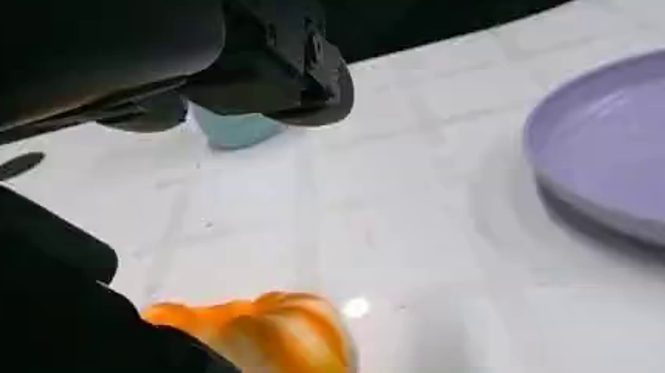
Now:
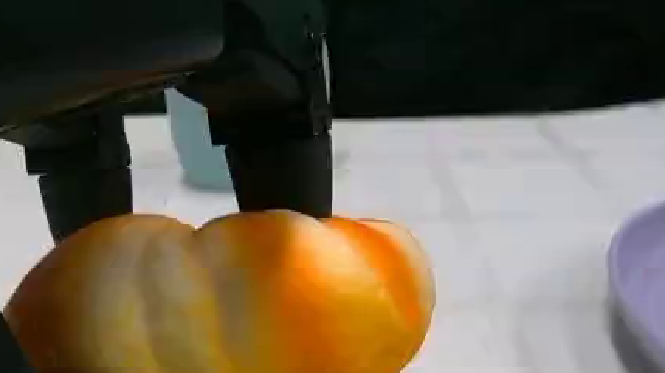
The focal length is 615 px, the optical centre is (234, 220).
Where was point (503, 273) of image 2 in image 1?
[463, 161]
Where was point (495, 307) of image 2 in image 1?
[457, 185]
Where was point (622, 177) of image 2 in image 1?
[560, 66]
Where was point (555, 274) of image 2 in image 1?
[502, 153]
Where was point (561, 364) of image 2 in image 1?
[504, 212]
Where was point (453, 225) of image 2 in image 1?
[425, 134]
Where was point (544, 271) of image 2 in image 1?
[494, 153]
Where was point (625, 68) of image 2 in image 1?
out of view
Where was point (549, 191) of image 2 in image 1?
[501, 91]
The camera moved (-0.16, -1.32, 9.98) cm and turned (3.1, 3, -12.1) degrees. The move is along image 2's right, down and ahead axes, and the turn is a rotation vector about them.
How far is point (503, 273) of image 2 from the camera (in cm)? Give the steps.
Match in image 1: (463, 161)
Lens distortion: small
Corrected for the turn = (463, 161) rotated by (-3.1, -3, 12.1) degrees = (431, 240)
Shift in x = 431 − 503 = -72 px
Pixels from centre = 431 − 234 = 197 px
Depth = (focal length × move right − pixels from centre × move ahead) ÷ shift = (615 × (-0.16) − 197 × 9.98) ÷ (-72) = (-98.4 − 1966.06) ÷ (-72) = -2064.46 ÷ (-72) = 28.7 cm
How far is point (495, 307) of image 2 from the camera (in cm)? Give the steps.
Match in image 1: (457, 185)
Lens distortion: small
Corrected for the turn = (457, 185) rotated by (-3.1, -3, 12.1) degrees = (420, 262)
Shift in x = 420 − 495 = -75 px
Pixels from centre = 420 − 234 = 186 px
Depth = (focal length × move right − pixels from centre × move ahead) ÷ shift = (615 × (-0.16) − 186 × 9.98) ÷ (-75) = (-98.4 − 1856.28) ÷ (-75) = -1954.68 ÷ (-75) = 26.1 cm
